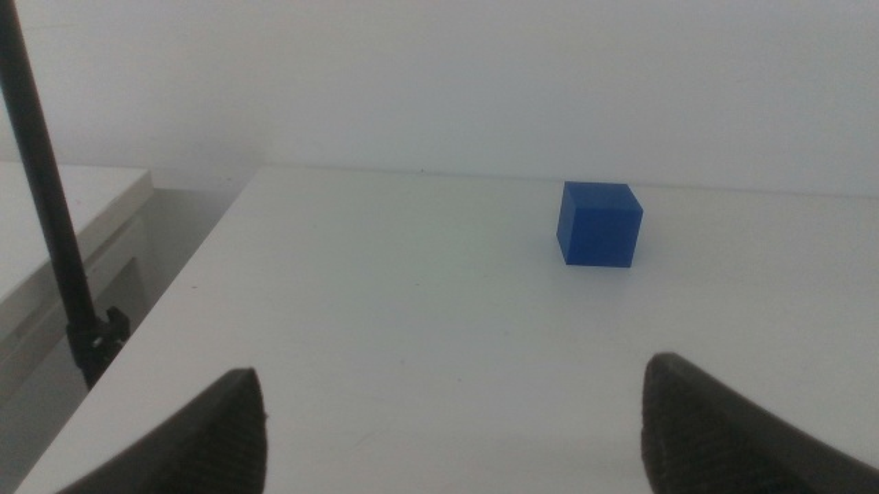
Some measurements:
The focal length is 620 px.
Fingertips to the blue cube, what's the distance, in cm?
36.9 centimetres
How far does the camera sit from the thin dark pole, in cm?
43.6 centimetres
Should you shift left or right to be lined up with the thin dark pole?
Left
